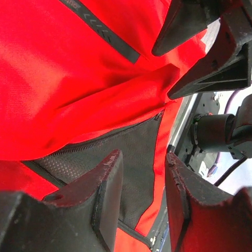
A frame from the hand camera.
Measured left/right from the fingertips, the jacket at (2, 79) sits 11 centimeters left.
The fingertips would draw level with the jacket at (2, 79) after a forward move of 6 centimeters.
